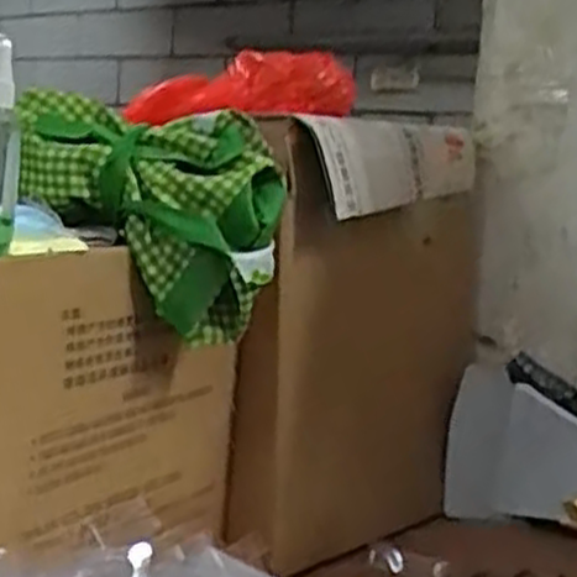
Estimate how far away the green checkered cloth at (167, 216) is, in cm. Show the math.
Edges: (19, 192), (286, 192)
Actual span ≈ 19.6 cm
Span in the image = 286 − 19 = 267 px
Focal length ≈ 960 px
Distance = focal length × actual span ÷ span in the image = 960 × 19.6 ÷ 267 = 70.5 cm
